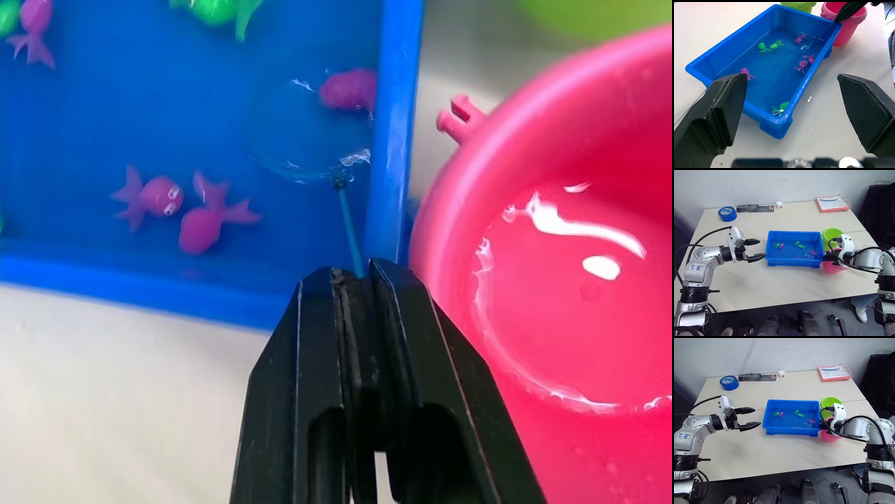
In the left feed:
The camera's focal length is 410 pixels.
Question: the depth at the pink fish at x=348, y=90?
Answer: 17.1 cm

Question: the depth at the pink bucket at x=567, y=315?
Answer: 14.4 cm

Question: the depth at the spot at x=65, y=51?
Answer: 20.7 cm

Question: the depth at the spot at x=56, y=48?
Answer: 20.9 cm

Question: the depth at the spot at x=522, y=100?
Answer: 9.8 cm

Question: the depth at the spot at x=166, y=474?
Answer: 20.7 cm

